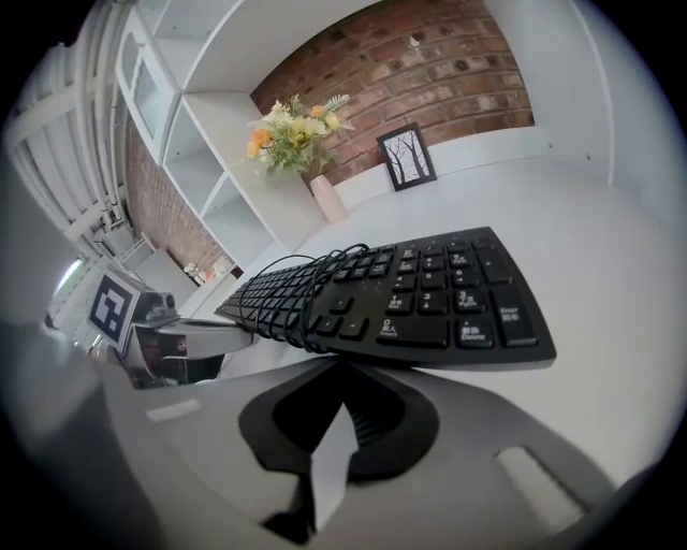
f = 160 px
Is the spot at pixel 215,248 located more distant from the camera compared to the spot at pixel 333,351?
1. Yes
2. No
1
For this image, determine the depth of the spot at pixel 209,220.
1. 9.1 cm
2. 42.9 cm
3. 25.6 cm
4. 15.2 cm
2
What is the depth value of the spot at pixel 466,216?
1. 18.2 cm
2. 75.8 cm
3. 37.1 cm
1
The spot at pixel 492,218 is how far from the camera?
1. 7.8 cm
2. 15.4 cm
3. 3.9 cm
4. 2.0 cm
2
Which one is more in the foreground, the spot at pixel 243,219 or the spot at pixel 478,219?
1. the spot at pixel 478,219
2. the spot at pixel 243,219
1
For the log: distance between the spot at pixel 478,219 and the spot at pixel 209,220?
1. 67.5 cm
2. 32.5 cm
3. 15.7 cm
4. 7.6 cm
1
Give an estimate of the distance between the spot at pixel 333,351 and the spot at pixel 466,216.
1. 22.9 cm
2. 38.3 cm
1
